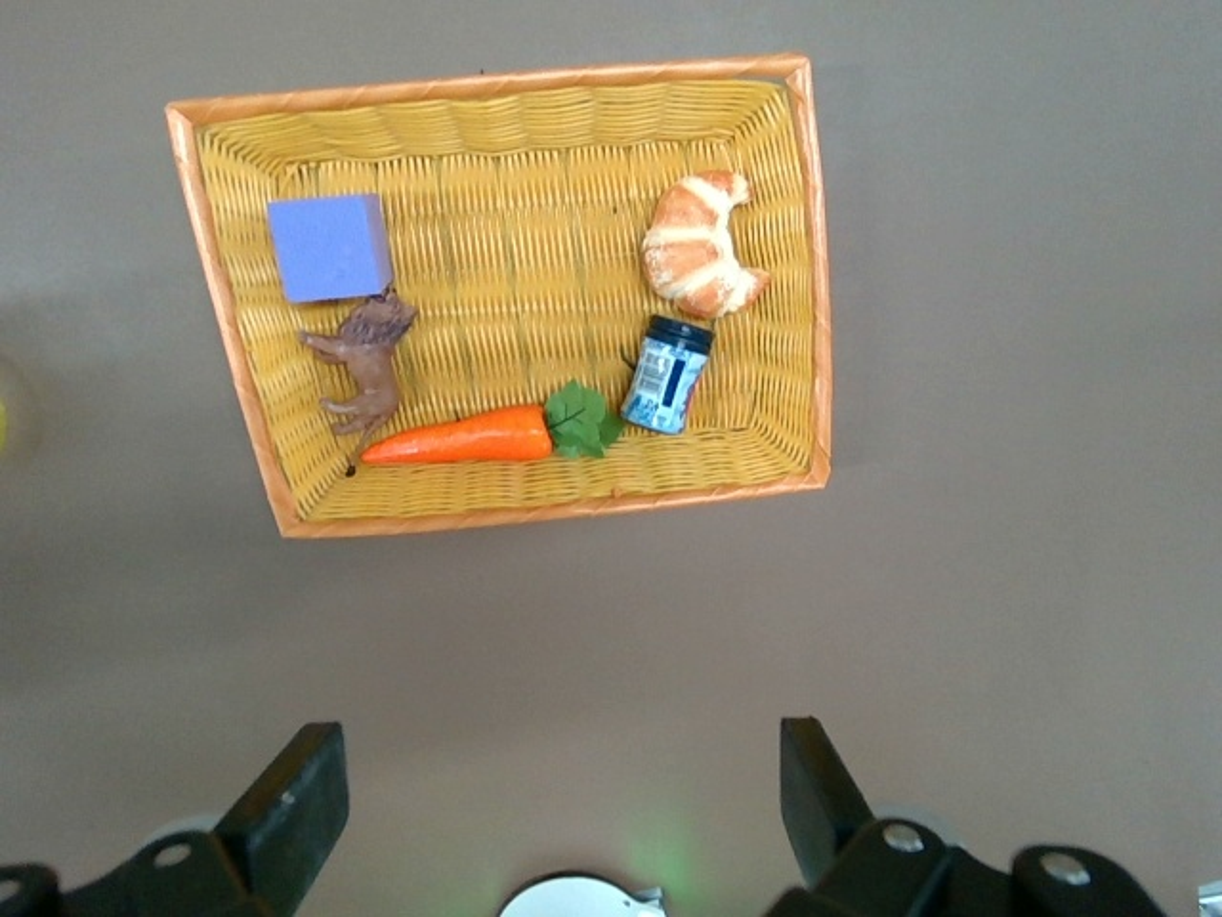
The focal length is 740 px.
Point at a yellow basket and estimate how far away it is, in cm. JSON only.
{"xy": [520, 182], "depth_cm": 51.3}
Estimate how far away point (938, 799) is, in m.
0.688
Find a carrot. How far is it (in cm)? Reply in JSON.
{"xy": [510, 434], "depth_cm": 53.1}
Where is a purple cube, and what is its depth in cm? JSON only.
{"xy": [333, 253], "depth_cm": 45.6}
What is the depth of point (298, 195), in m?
0.497
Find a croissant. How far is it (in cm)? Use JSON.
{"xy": [694, 268], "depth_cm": 49.3}
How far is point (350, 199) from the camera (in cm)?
44.7
